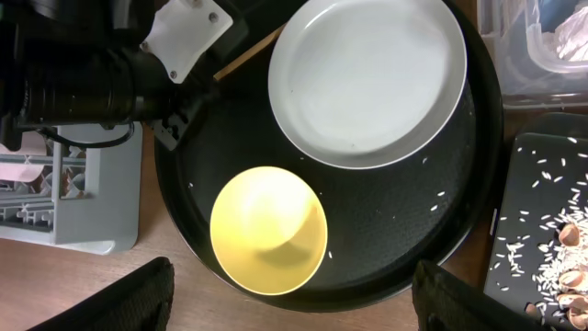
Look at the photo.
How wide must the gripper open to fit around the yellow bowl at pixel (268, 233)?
around 5 inches
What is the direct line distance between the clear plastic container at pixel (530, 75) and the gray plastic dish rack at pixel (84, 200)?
around 17 inches
